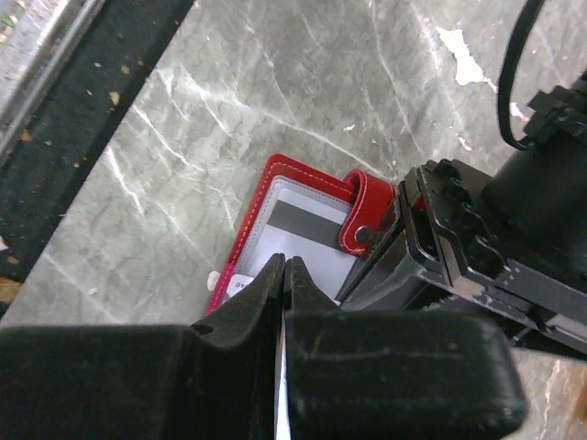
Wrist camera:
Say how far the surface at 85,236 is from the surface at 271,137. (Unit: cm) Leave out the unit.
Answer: 9
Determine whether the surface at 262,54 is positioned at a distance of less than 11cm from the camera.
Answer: Nope.
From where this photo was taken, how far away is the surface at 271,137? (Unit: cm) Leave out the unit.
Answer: 17
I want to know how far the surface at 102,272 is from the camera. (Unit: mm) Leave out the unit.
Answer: 162
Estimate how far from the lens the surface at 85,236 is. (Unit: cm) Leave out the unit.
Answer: 16
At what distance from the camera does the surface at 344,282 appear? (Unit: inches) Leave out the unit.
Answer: 8
